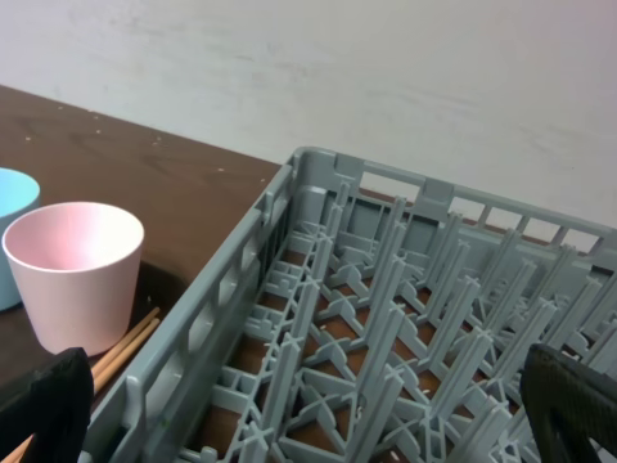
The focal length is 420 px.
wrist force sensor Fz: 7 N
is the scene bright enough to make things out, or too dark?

It's bright enough to make things out clearly.

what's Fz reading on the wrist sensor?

Fz is reading 7 N.

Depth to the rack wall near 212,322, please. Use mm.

246 mm from the camera.

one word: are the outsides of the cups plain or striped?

Plain

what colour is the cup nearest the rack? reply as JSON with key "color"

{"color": "pink"}

